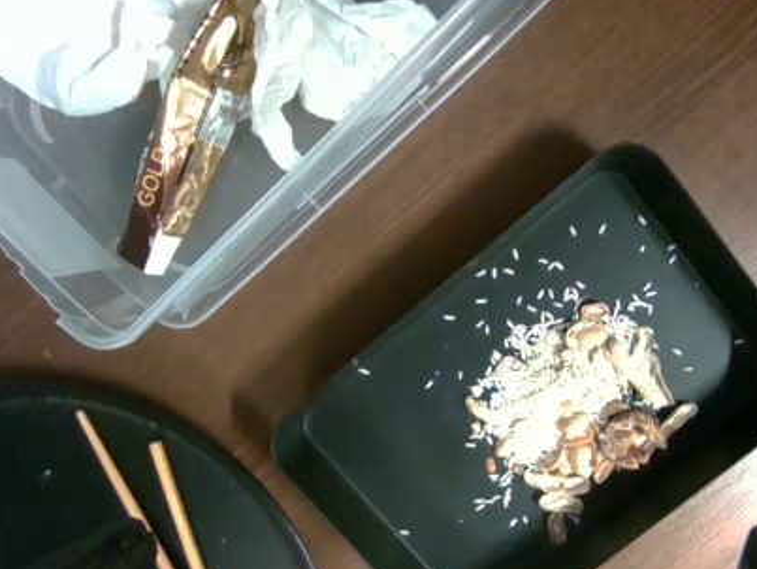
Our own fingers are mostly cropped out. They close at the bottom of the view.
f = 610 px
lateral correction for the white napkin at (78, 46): Left
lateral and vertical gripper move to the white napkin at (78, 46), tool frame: Left: 0.193 meters; up: 0.075 meters
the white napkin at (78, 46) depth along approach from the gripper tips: 0.276 meters
